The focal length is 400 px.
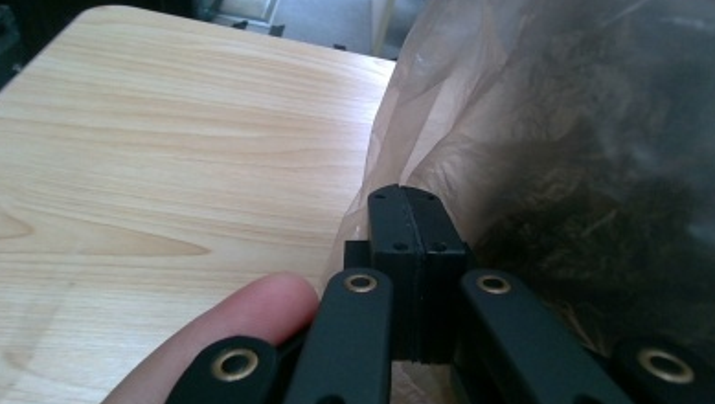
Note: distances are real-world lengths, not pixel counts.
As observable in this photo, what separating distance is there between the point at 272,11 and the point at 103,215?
1606 mm

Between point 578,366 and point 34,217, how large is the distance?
0.687 ft

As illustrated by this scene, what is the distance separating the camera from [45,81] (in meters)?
0.226

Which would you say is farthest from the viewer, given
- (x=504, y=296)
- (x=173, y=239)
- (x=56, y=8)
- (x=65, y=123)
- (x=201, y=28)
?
(x=56, y=8)

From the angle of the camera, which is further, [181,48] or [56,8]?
[56,8]

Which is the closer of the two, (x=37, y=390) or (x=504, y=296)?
(x=504, y=296)

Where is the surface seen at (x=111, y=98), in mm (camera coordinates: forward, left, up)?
(229, 141, 60)

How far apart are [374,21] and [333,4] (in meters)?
0.224

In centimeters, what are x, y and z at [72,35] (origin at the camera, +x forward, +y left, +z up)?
(25.6, 18.2, 10.7)

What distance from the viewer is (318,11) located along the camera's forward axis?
5.480 feet

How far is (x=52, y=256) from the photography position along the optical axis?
166mm

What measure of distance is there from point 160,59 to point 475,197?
23.9cm

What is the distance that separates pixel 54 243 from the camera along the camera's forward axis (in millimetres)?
170

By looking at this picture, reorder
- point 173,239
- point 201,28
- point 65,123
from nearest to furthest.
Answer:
point 173,239 → point 65,123 → point 201,28

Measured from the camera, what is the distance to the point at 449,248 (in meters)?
0.080

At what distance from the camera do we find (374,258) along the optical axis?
0.266 ft

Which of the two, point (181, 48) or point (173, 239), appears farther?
point (181, 48)

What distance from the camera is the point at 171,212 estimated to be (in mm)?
191

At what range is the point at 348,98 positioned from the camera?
279mm

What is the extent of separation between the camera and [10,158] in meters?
0.190

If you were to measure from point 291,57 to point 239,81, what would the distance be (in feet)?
0.165

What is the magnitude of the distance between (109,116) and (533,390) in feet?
0.797

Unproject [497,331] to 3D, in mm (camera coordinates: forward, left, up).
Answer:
(60, -21, -20)
